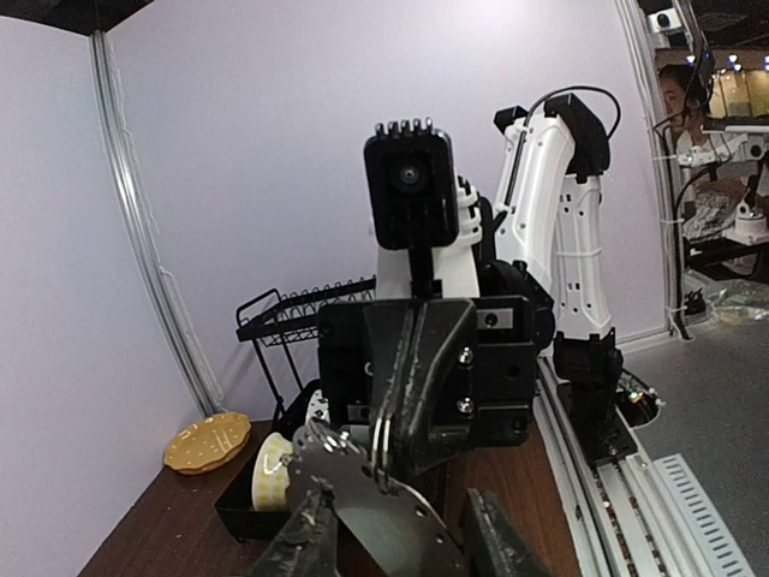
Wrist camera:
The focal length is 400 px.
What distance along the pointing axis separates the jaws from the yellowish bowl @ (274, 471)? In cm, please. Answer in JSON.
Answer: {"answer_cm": 25.3}
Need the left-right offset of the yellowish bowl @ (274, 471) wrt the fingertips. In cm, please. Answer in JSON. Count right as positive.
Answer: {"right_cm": -15.3}
